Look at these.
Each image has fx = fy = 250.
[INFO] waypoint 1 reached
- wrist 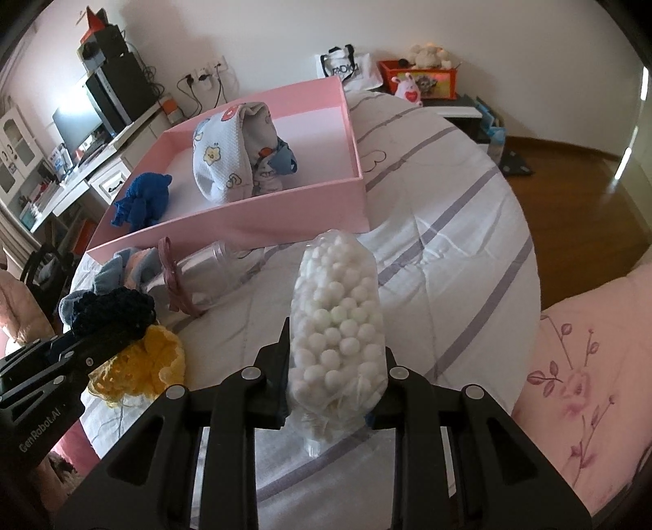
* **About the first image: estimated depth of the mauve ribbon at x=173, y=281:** 14.5 centimeters.
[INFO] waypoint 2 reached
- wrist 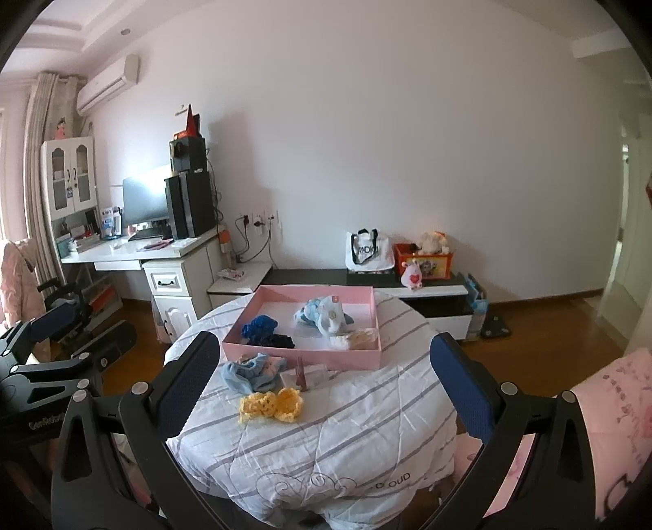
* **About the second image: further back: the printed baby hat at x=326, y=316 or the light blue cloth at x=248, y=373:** The printed baby hat.
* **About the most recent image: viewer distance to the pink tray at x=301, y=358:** 41.7 centimeters.
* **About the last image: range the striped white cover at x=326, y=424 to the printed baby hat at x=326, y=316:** 20.9 centimeters.
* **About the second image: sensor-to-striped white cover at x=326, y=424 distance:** 30.8 centimeters.
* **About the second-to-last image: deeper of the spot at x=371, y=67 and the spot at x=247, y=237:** The spot at x=371, y=67.
